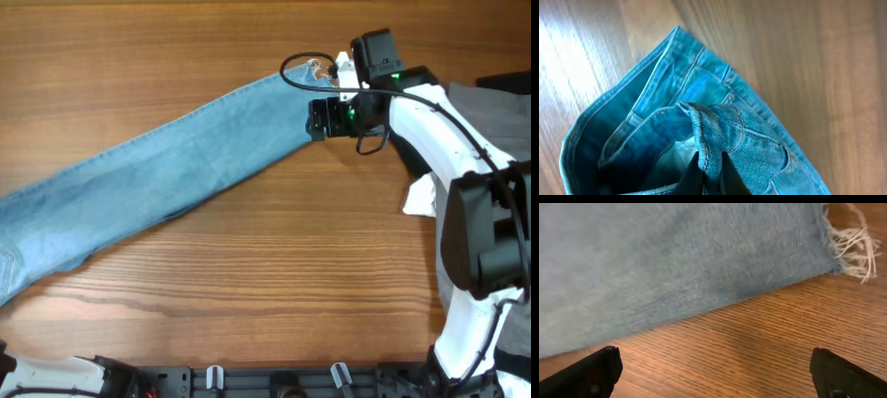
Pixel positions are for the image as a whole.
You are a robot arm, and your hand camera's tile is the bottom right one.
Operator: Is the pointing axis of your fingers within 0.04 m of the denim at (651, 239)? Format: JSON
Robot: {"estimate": false}
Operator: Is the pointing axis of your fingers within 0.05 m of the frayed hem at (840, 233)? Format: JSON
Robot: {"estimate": false}
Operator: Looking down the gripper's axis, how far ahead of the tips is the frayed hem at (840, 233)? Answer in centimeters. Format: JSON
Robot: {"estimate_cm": 5.1}
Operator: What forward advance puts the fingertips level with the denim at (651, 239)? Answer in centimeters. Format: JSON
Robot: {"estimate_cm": 8.1}
